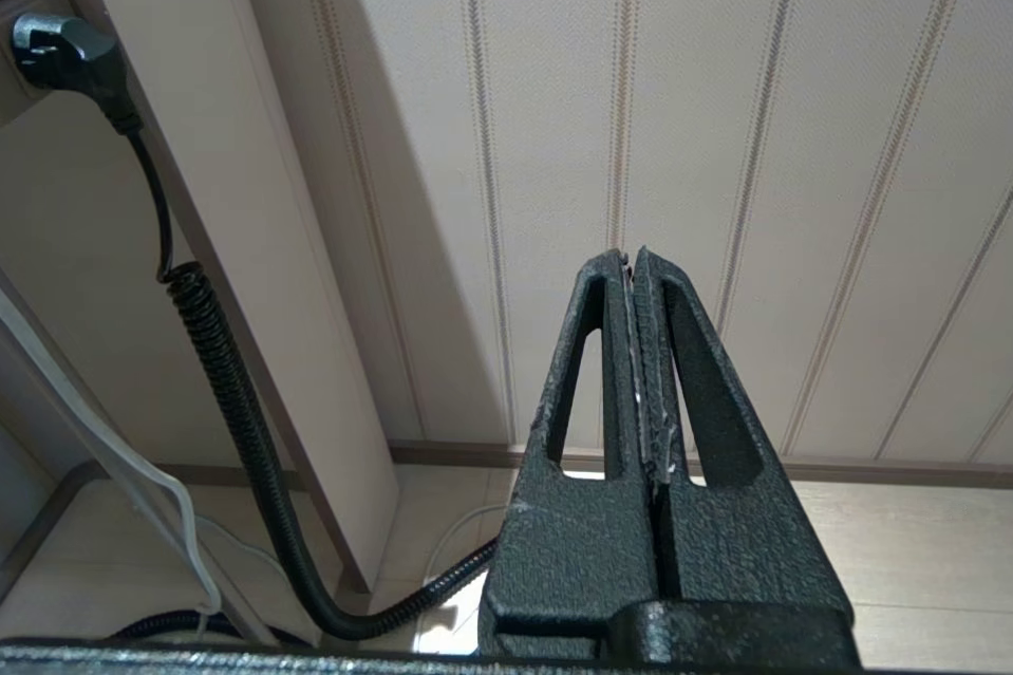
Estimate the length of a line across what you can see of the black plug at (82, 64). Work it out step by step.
True span: about 3.3 cm
Edge pixels: (68, 90), (100, 33)
Apparent span = sqrt((100 - 68)^2 + (90 - 33)^2) = 65 px
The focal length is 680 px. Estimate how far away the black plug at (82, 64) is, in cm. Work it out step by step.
Distance from the camera = focal length * true span / apparent span = 680 * 3.3 / 65 = 34.5 cm
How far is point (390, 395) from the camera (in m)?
0.856
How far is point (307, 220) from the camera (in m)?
0.615
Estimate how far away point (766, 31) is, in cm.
50.8
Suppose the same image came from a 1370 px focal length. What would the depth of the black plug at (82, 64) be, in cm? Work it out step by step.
Distance from the camera = focal length * true span / apparent span = 1370 * 3.3 / 65 = 69.6 cm
